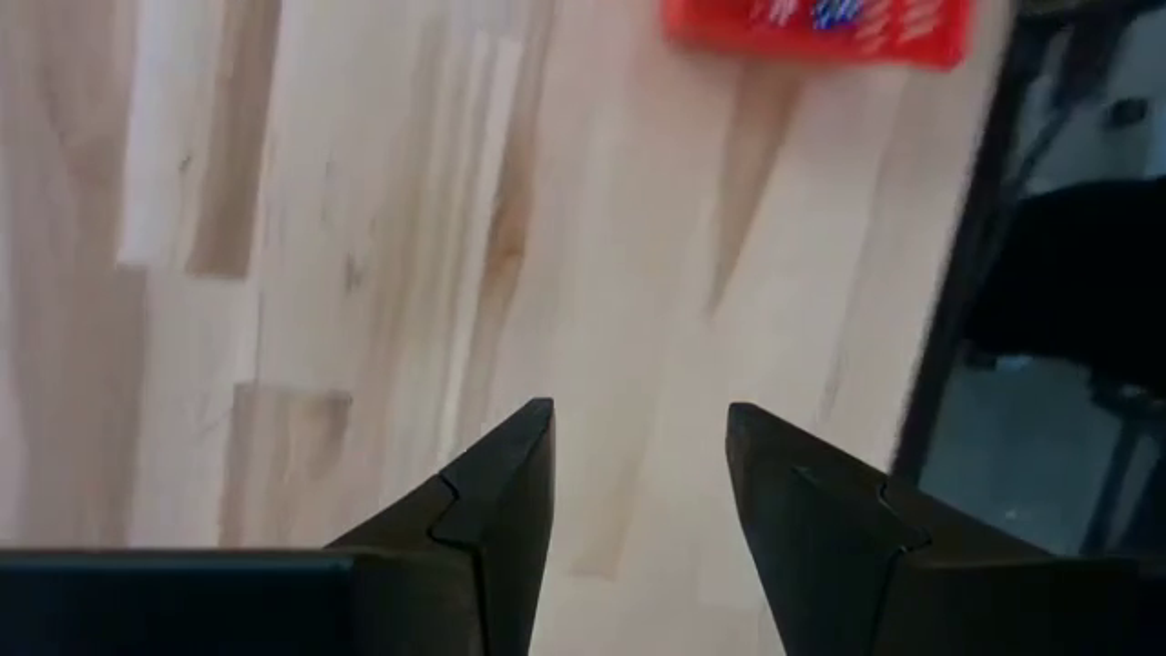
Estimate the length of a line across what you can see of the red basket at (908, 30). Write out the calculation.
Actual span ≈ 10.9 cm
Edges: (671, 34), (968, 34)
Span in the image = 968 − 671 = 297 px
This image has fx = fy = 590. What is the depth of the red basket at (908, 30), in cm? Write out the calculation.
Depth = focal length × actual span ÷ span in the image = 590 × 10.9 ÷ 297 = 21.7 cm
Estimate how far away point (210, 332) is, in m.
0.23
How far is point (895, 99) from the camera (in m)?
0.28
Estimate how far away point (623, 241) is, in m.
0.26
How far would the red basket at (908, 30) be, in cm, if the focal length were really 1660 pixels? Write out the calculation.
Depth = focal length × actual span ÷ span in the image = 1660 × 10.9 ÷ 297 = 60.9 cm
